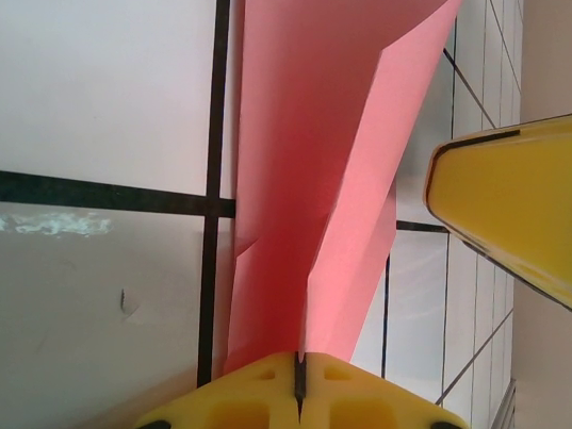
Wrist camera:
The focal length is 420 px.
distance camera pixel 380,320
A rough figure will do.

0.16 m

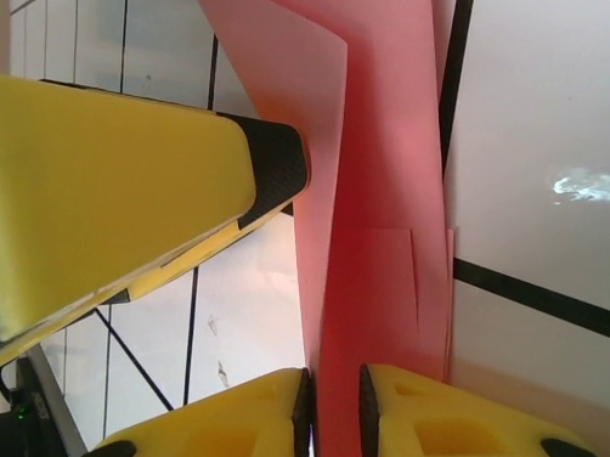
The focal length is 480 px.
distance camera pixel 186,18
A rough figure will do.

0.18 m

